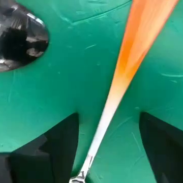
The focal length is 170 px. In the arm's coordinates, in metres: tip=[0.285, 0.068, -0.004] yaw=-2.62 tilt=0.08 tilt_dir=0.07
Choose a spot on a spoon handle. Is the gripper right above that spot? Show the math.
Spoon handle: pixel (125, 71)
Where the gripper would land: (110, 120)
Error right in the picture ≈ 0.009 m
Error up in the picture ≈ 0.033 m
Picture right, in the arm's axes = (cos(yaw), sin(yaw)) = (cos(-2.62), sin(-2.62)) = (-0.867, -0.498)
Picture up, in the arm's axes = (-sin(yaw), cos(yaw)) = (0.498, -0.867)
Move = error right * picture right + error up * picture up = 0.009 * (-0.867, -0.498) + 0.033 * (0.498, -0.867) = (0.009, -0.033) m
Target = tip + move = (0.285, 0.068) + (0.009, -0.033) = (0.294, 0.035) m
Length of the move = sqrt(0.009^2 + (-0.033)^2) = 0.034 m
Lined up (within 0.02 m)? 0.034 >= 0.02, so no
